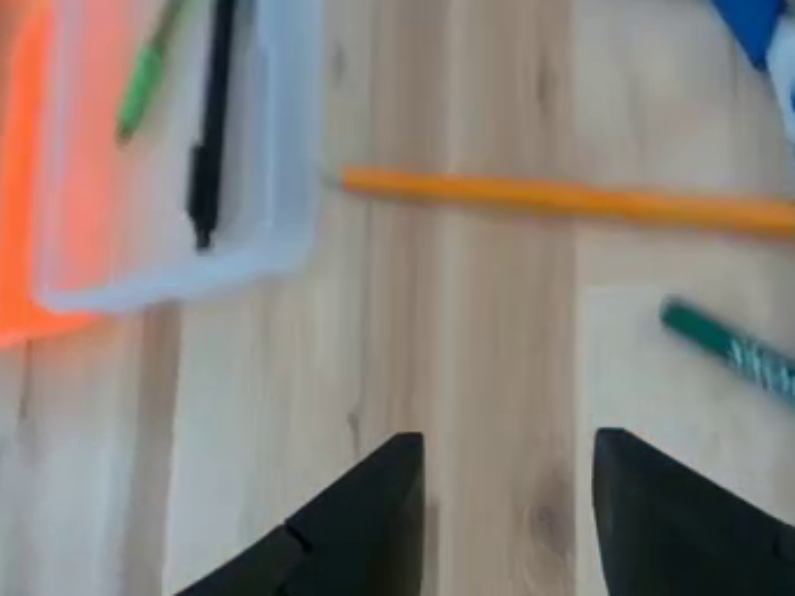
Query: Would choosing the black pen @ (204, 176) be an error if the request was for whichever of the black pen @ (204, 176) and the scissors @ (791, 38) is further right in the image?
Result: yes
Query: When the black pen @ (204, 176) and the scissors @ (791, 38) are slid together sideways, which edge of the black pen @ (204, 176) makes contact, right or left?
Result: right
